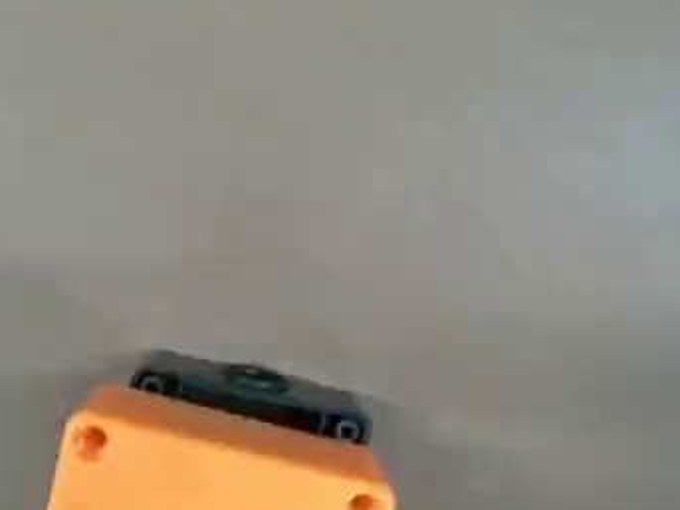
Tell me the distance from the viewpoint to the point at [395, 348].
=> 0.248 metres
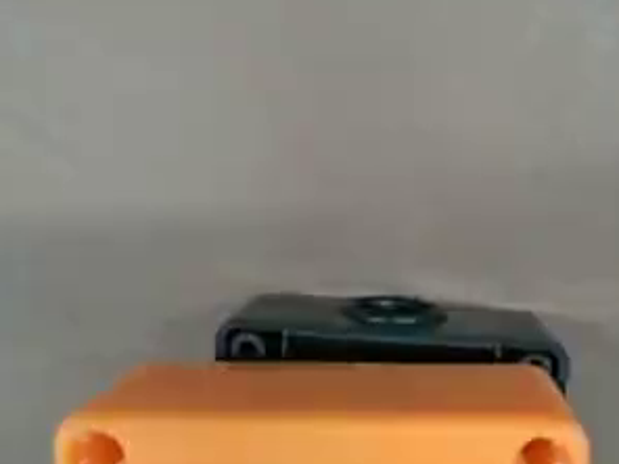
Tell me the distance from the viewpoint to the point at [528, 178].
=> 0.181 metres
